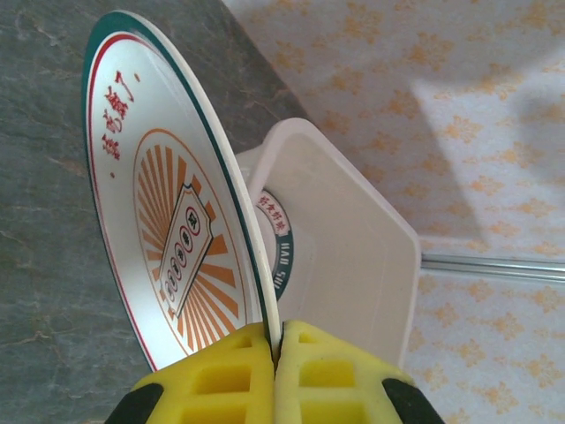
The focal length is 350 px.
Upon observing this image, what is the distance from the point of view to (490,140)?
0.514 m

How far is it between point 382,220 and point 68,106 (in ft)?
1.256

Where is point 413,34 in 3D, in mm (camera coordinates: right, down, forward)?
(167, -219, 425)

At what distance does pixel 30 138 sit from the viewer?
1.053 ft

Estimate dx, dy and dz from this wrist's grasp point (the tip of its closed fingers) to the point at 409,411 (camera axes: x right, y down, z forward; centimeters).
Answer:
(1.9, -0.4, -3.9)

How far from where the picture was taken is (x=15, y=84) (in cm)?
31.4

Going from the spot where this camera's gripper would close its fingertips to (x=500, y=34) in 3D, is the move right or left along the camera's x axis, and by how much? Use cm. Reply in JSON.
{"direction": "right", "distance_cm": 25.0}

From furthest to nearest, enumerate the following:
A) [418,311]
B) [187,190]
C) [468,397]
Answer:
[418,311] → [468,397] → [187,190]

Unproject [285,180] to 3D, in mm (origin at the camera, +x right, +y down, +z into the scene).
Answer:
(9, -38, 413)

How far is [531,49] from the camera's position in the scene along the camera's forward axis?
389 mm

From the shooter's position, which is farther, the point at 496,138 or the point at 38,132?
the point at 496,138

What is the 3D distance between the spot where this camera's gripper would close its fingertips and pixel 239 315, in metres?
0.037

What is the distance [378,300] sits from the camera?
508 millimetres

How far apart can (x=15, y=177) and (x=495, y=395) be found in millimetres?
849

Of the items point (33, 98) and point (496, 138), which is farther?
point (496, 138)

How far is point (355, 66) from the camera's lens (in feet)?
1.623

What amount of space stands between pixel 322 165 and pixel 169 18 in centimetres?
27.1

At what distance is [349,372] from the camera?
6.9 centimetres

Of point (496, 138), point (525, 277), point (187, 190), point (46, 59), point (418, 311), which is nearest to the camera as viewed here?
point (187, 190)

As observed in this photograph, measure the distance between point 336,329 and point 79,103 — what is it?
1.472 feet

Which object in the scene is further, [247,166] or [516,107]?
[516,107]

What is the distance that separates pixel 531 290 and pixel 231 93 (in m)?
0.731

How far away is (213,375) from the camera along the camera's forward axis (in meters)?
0.072

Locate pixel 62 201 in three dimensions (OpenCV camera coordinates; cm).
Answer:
(-21.3, -1.1, 33.9)

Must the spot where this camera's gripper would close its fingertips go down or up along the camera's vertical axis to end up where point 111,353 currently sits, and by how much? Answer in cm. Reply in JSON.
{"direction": "down", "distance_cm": 11.6}

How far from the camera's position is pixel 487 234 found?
2.370 ft

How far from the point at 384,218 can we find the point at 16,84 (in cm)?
42.0
